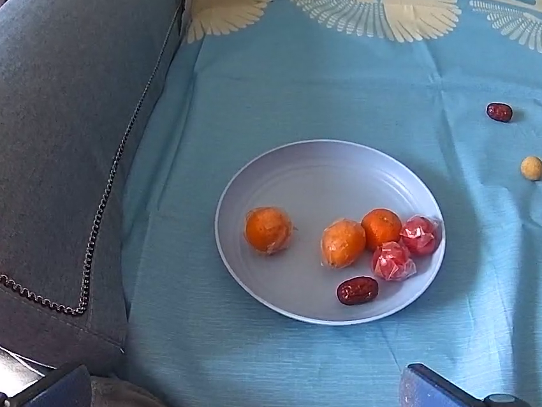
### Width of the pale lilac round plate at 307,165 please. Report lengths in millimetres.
Somewhere near 194 millimetres.

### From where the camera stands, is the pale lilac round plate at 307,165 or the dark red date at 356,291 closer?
That's the dark red date.

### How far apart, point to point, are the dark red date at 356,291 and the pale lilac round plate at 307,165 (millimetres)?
Close to 143 millimetres.

